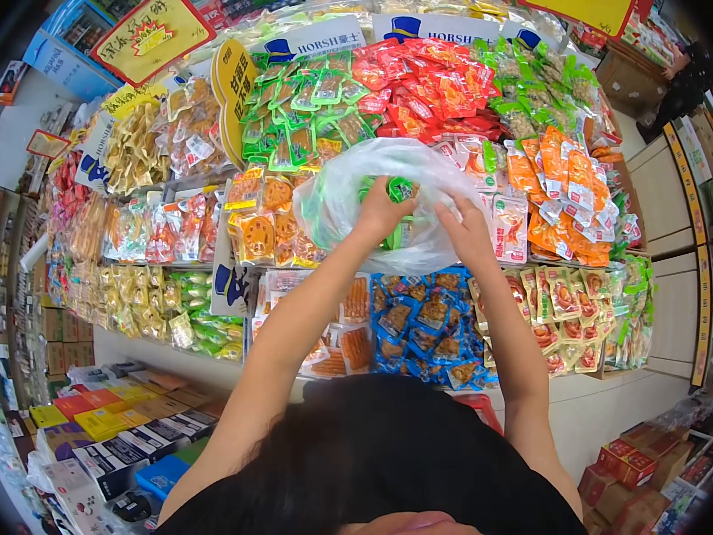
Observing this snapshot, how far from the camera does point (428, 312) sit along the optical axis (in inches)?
20.32

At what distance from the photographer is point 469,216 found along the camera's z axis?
1.112ft

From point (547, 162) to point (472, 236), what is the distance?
27.4 cm

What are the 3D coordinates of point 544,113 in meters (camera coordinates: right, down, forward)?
(0.394, -0.324, 0.404)

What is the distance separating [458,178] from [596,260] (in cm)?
38.4

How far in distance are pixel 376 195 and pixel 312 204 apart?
0.385 ft

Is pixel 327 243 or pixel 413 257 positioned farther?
pixel 327 243

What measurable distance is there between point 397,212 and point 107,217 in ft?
3.20

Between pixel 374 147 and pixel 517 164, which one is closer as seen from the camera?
pixel 374 147

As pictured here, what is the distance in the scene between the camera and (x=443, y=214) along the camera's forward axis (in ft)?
1.17

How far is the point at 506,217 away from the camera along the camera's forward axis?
0.46 m

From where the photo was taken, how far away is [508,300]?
1.058ft

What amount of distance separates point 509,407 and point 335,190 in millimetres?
421

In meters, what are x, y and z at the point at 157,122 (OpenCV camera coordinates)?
(-0.566, -0.422, 0.544)

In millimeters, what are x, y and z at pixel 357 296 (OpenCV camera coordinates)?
(3, 61, 574)

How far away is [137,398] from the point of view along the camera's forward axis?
1.08 metres

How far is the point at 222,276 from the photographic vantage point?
0.53 meters

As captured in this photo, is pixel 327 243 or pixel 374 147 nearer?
pixel 374 147

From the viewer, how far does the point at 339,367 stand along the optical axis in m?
0.57

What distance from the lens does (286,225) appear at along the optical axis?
0.51 m

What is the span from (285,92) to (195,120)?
0.25 metres
